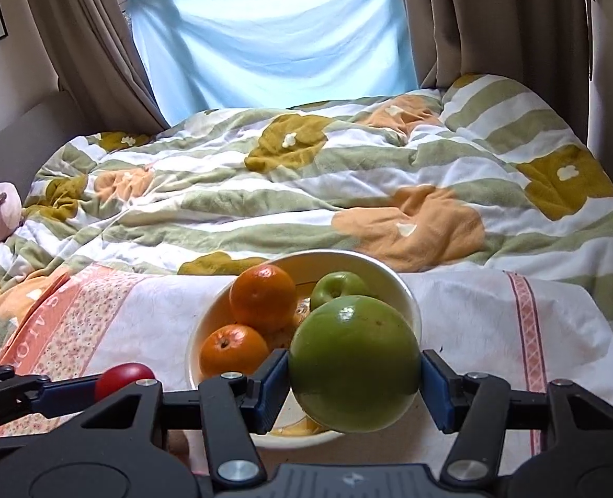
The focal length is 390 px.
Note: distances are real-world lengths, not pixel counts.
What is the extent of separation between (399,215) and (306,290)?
417mm

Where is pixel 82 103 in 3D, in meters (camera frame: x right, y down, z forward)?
(-1.091, -0.696, 1.557)

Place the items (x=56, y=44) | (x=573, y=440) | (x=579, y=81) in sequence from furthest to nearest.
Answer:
(x=56, y=44) → (x=579, y=81) → (x=573, y=440)

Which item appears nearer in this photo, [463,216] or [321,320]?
[321,320]

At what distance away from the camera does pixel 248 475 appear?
0.056 m

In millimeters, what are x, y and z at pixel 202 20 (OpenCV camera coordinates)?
(-464, -961, 1407)

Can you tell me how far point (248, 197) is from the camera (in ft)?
3.007

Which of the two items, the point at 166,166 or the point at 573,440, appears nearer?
the point at 573,440

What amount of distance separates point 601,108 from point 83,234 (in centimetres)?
168.0

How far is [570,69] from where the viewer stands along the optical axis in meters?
0.974

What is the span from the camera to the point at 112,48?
4.450ft

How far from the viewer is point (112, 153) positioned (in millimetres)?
1415

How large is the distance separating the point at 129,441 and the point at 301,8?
1577 mm

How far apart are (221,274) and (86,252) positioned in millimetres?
544

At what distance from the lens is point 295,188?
0.918m

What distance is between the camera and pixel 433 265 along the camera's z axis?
0.642 m

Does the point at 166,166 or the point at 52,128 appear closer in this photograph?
the point at 166,166

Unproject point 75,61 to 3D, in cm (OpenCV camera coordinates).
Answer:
(-107.5, -85.0, 140.1)

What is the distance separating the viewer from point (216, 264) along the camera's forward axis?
0.782m

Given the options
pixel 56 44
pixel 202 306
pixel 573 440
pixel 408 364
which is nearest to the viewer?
pixel 573 440

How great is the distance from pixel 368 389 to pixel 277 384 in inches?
1.11

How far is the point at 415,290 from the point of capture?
1.194ft

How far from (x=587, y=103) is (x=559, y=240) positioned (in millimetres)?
834
